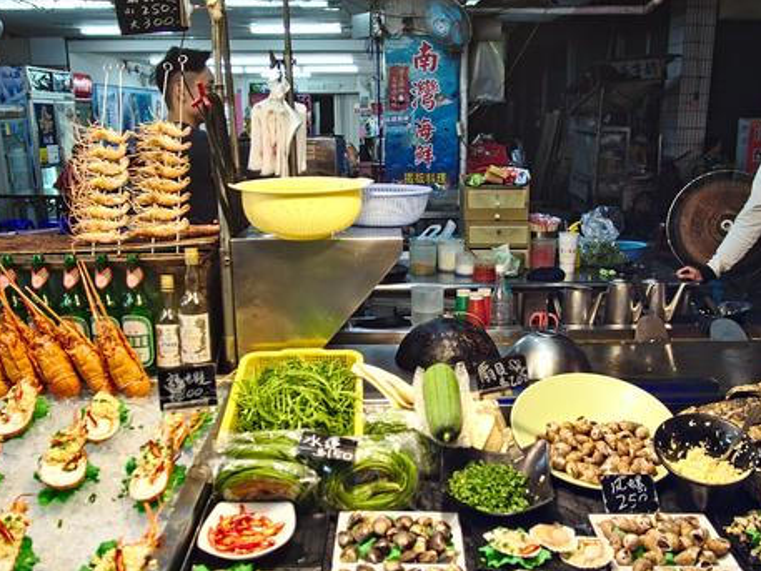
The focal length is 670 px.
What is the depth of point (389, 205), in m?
3.006
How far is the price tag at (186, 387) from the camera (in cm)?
225.6
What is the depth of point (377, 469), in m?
1.937
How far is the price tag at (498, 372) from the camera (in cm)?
233.2
